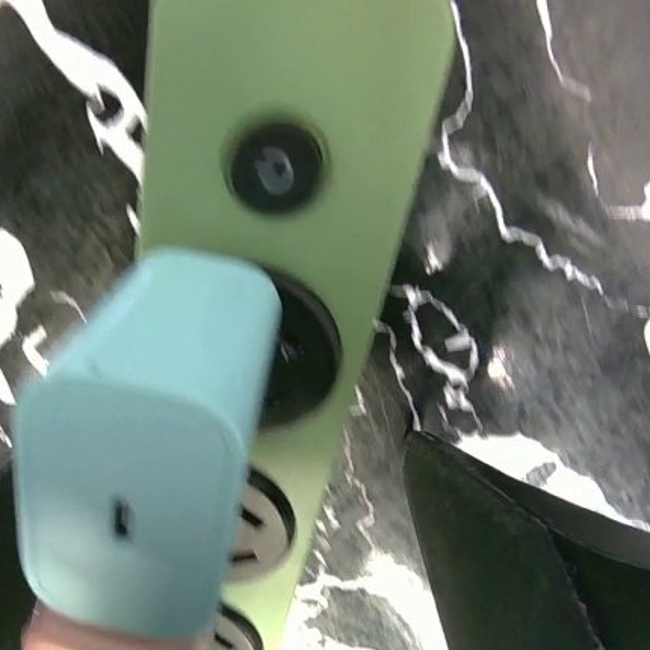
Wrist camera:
[request] Which of the two, the blue plug or the round button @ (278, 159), is wider in reality?
[reply] the blue plug
[request] If you use the round button as a reference, is the blue plug on the left or the right in the photo?
[reply] left
[request] On the screen, which way vertically is the round button from the blue plug? Up or down?
[reply] up
[request] What depth direction, closer to the camera or farther from it, takes the round button to the blue plug?
[reply] closer
